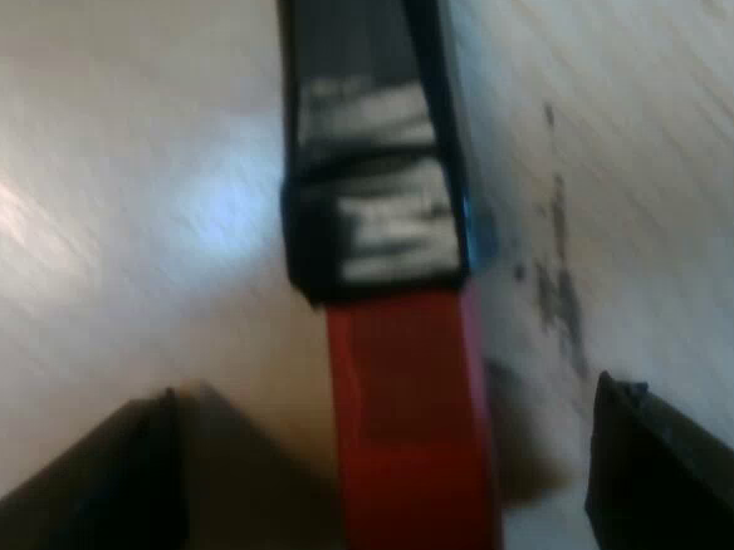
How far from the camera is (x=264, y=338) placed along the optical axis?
0.410 ft

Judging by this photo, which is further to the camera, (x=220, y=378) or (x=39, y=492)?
(x=220, y=378)

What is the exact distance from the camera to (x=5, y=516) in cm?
7.9

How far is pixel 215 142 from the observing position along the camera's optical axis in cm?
12.3

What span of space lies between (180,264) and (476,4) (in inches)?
2.48

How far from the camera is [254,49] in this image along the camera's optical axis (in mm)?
126

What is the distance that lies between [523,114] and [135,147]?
6.2cm

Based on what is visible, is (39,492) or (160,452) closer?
(39,492)

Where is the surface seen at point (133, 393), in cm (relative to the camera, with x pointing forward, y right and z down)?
(12.5, -3.8, 1.9)

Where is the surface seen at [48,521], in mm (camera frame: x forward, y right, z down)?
(79, -32, 25)

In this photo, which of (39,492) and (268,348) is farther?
(268,348)

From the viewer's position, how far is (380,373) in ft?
0.311

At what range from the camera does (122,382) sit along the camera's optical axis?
0.125m

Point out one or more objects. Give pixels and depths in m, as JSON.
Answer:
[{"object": "dark handle", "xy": [371, 101], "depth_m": 0.097}]

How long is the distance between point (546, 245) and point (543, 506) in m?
0.043

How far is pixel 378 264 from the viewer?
0.095 metres

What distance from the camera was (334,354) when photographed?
3.80 inches

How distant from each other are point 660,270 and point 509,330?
0.093 ft
